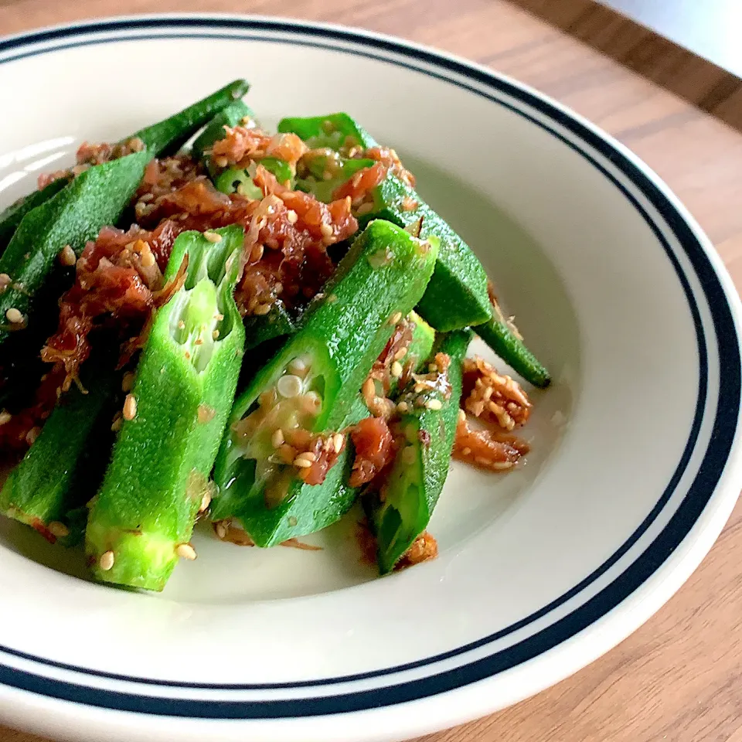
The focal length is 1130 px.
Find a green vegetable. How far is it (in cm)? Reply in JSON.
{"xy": [172, 420], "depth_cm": 15.3}
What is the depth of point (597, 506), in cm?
15.8
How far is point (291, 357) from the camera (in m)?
0.161
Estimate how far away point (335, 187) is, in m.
0.189
